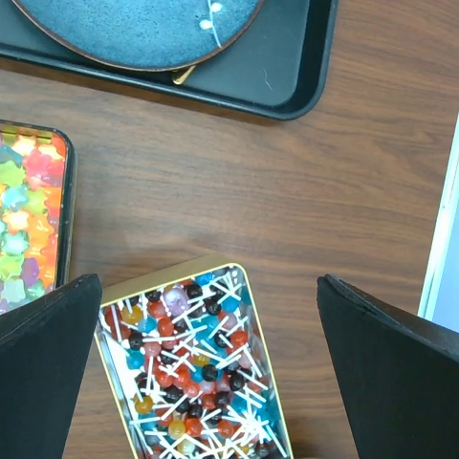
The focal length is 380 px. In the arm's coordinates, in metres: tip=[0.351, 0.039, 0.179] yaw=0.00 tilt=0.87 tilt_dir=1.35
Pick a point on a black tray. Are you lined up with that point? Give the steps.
Black tray: pixel (298, 67)
Going straight down, the gripper lands at: (158, 249)
Gap right in the picture ≈ 0.121 m
Gap up in the picture ≈ 0.157 m
Picture right, in the arm's axes = (cos(yaw), sin(yaw)) = (cos(0.00), sin(0.00)) = (1.000, 0.000)
Picture up, in the arm's axes = (-sin(yaw), cos(yaw)) = (0.000, 1.000)
Move = gap right × picture right + gap up × picture up = 0.121 × (1.000, 0.000) + 0.157 × (0.000, 1.000) = (0.121, 0.157) m
Goal = tip + move = (0.351, 0.039) + (0.121, 0.157) = (0.472, 0.196) m
Length of the move = √(0.121² + 0.157²) = 0.198 m
Lined up (within 0.02 m)? 0.198 ≥ 0.02, so no
